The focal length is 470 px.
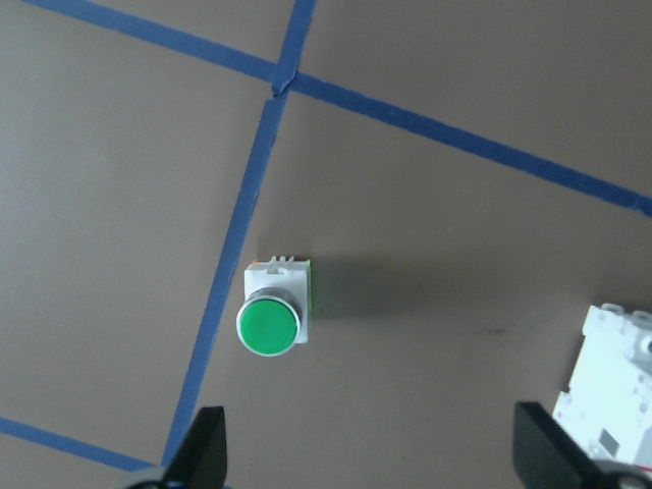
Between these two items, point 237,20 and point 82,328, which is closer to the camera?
point 237,20

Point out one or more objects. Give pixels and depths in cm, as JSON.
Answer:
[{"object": "button", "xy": [270, 324], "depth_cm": 20.2}]

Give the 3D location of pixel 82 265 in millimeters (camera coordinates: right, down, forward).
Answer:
(-136, 13, 257)

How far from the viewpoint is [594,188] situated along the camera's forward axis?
24.5cm

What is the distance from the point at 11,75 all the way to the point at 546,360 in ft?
1.058

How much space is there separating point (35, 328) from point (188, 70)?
6.58 inches

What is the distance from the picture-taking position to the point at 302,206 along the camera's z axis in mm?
249

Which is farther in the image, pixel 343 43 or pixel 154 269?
pixel 154 269

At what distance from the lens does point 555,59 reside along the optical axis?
23.4cm

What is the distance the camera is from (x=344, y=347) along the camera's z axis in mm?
263

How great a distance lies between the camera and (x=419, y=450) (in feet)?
0.897

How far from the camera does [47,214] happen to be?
252mm

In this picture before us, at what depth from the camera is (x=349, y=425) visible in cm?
27.1

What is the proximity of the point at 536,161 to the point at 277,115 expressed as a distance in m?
0.135

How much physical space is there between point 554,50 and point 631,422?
184 millimetres

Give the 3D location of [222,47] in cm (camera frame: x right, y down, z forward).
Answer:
(-5.5, -9.7, 23.6)

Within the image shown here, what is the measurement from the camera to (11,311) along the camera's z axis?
262 mm
